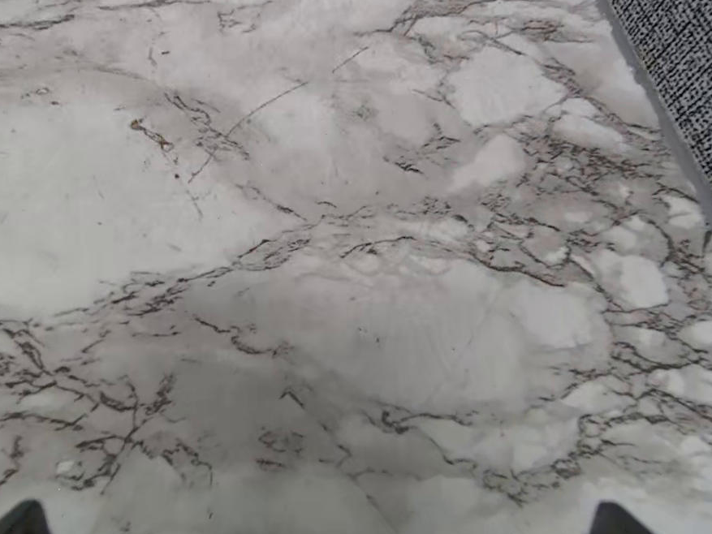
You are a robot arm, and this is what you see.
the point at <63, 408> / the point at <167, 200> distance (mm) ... 72
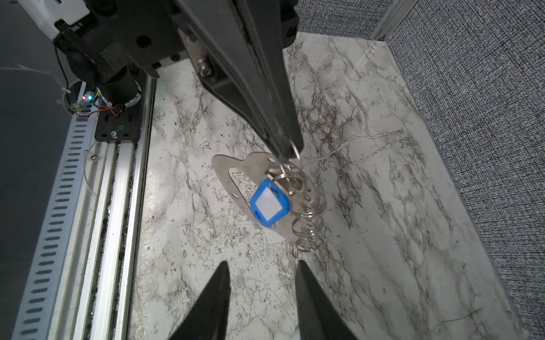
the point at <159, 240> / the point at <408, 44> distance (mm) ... 853
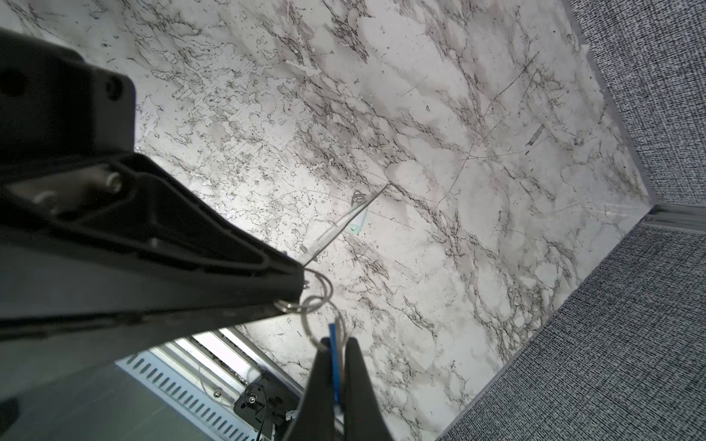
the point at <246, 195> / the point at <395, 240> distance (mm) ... 233
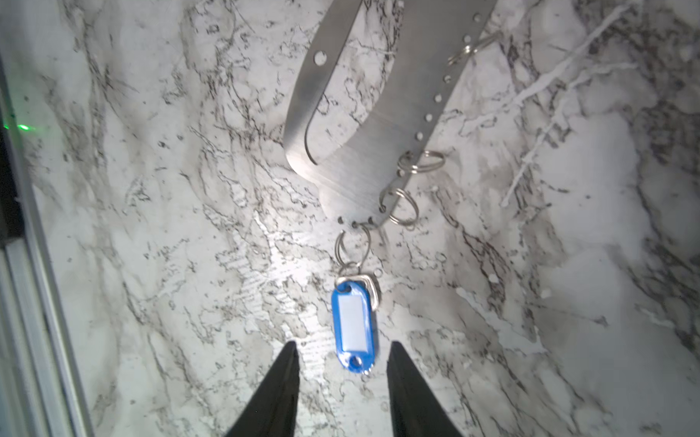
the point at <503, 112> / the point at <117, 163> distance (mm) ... 254
